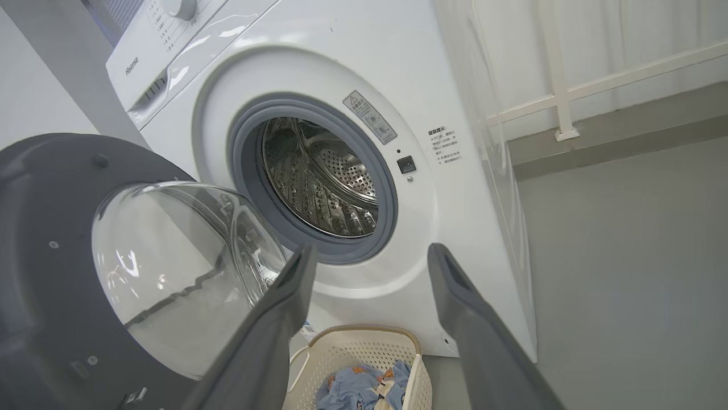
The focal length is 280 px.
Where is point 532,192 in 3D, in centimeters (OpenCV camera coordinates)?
(57.9, -2.6, 96.9)

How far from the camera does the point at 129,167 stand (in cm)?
34.9

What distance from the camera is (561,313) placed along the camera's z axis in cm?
58.0

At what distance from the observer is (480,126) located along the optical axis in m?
0.36

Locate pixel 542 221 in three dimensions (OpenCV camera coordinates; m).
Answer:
(0.529, 0.063, 0.833)

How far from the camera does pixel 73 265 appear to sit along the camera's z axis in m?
0.24

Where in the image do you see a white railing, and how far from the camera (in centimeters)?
(562, 96), 98.6 centimeters

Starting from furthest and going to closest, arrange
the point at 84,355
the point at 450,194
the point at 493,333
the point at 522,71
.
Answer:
1. the point at 522,71
2. the point at 450,194
3. the point at 84,355
4. the point at 493,333

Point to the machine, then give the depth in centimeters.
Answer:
[444,74], 29.5 centimeters

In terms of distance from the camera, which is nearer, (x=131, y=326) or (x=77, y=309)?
(x=77, y=309)

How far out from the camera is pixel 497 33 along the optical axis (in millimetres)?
973

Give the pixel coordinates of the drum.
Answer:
[325, 183]

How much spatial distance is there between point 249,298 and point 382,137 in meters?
0.28

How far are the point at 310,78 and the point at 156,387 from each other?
1.198 feet

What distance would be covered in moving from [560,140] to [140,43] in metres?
1.23

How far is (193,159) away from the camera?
1.705ft

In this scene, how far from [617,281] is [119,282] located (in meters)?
0.84

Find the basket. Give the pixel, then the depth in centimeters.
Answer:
[353,347], 65.6 centimeters

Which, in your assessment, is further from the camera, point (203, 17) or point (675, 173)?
point (675, 173)

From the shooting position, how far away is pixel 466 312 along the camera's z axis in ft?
0.25

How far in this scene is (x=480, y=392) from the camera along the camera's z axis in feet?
0.21
